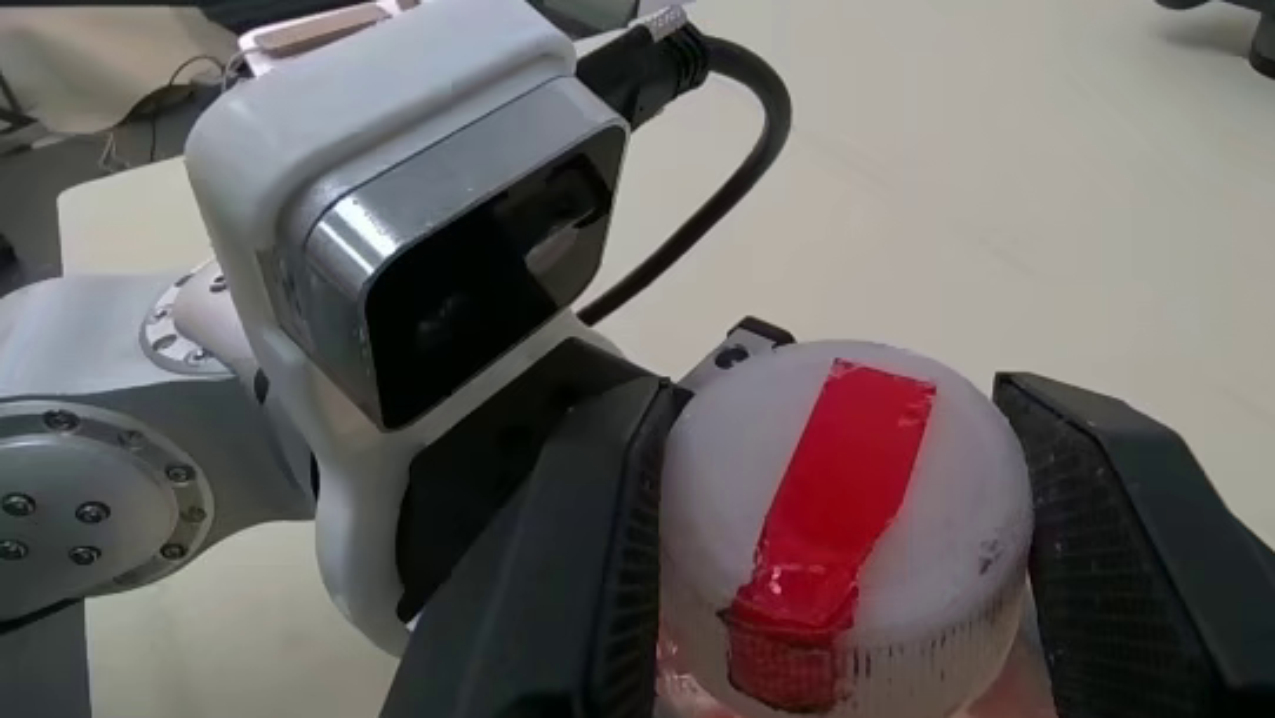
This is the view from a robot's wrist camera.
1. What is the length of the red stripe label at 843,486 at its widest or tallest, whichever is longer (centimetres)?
Around 3.4 centimetres long.
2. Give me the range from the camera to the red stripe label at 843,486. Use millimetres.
Somewhere near 86 millimetres.
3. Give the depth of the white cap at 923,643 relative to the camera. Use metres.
0.079 metres, roughly.
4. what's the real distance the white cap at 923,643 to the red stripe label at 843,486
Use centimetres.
My estimate is 1.5 centimetres.
